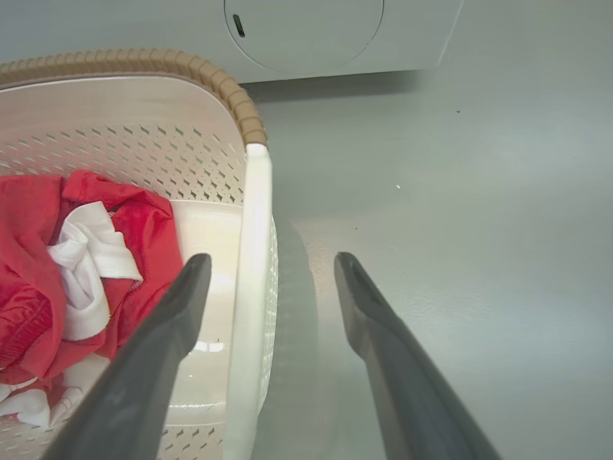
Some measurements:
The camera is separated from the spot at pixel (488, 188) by 10.5 in.
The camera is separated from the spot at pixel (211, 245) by 10.3 in.
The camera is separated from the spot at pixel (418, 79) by 12.2 in.
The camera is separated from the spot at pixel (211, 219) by 10.6 in.
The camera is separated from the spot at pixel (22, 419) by 7.6 in.
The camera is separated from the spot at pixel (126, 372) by 2.4 in.
